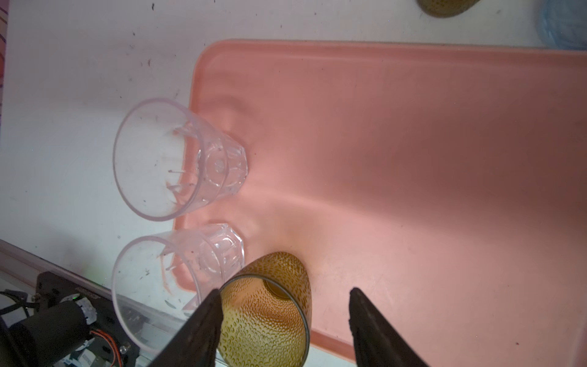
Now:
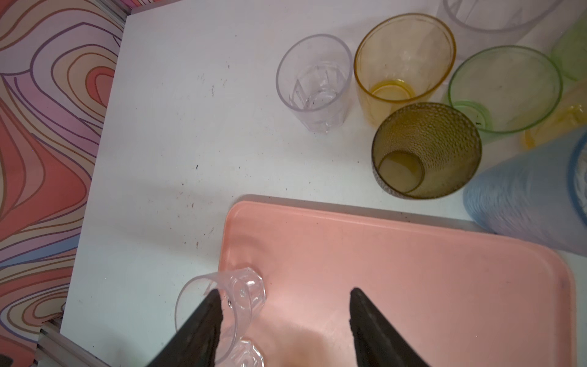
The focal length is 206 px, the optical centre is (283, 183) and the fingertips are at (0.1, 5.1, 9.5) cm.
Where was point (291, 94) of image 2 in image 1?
out of view
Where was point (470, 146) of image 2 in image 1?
out of view
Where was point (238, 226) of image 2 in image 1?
[212, 85]
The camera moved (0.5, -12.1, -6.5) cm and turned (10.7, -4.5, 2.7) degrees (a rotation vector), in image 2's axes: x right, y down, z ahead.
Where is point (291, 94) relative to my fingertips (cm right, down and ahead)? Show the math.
In image 1: out of view, so can't triangulate
Depth by eye ≈ 25.7 cm
Right of the camera ≈ 1.1 cm
Down from the camera ≈ -10.4 cm
Offset = (right, down, depth) - fingertips = (1.1, -10.4, 25.7) - (0.1, 5.1, 9.5) = (1.0, -15.5, 16.2) cm
Would the fingertips close on that exact spot? no
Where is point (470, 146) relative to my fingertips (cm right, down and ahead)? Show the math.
In image 1: out of view, so can't triangulate
Depth by eye ≈ 16.3 cm
Right of the camera ≈ 14.9 cm
Down from the camera ≈ -2.8 cm
Offset = (right, down, depth) - fingertips = (14.9, -2.8, 16.3) - (0.1, 5.1, 9.5) = (14.8, -7.9, 6.8) cm
Would the fingertips close on that exact spot? no
